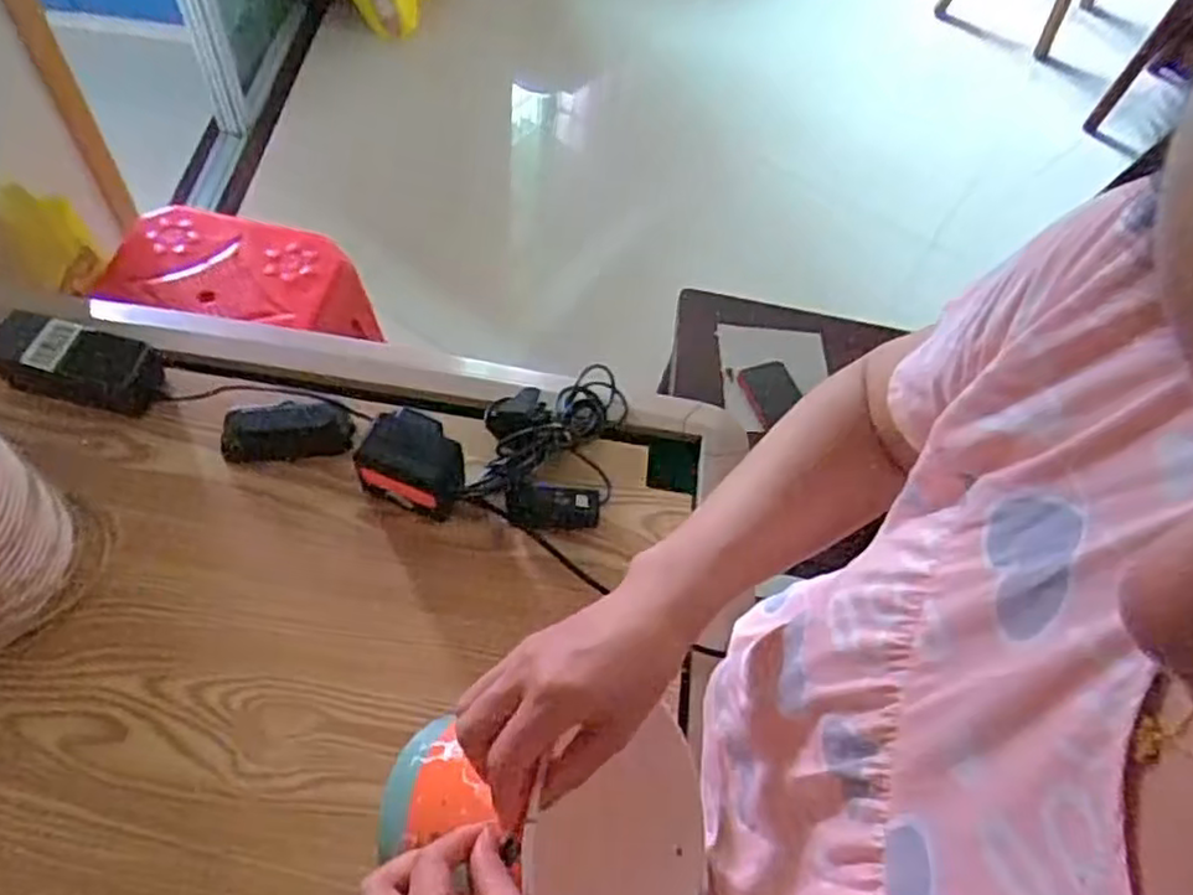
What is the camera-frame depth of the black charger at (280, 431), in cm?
69.7
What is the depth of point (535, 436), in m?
0.690
